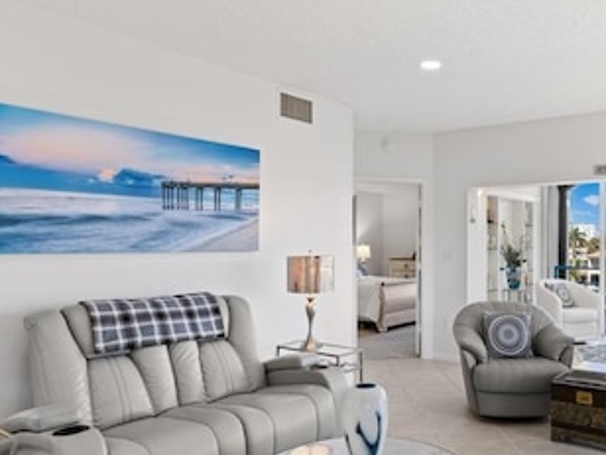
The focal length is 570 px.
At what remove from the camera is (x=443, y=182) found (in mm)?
6422

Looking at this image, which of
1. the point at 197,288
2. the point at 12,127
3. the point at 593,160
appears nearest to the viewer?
the point at 12,127

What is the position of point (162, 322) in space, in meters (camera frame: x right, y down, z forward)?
(-0.77, 0.55, 3.44)

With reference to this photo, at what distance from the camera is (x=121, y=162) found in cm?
382

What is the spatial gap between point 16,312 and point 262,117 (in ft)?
7.23

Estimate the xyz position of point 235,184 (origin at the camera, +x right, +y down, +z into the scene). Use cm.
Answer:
(-46, -31, 441)

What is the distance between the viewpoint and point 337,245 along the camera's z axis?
5273 millimetres

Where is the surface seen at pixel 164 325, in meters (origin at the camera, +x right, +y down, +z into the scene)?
(-0.75, 0.57, 3.44)

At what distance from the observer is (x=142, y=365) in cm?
327

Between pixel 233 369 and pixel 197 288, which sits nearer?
pixel 233 369

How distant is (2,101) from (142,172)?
0.81 metres

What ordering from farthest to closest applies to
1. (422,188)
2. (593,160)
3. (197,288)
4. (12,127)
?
(422,188) > (593,160) > (197,288) > (12,127)

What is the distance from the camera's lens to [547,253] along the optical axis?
344 inches

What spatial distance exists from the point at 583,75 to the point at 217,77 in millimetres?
2730

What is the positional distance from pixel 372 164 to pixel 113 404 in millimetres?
4131

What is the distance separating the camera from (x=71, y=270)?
360 centimetres

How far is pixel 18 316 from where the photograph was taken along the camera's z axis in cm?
340

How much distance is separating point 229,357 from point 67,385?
893 mm

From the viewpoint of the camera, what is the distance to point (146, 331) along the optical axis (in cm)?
335

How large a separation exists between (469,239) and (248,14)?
147 inches

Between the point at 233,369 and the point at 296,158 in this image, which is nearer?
the point at 233,369

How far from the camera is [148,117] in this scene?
4002mm

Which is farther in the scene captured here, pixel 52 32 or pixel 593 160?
pixel 593 160
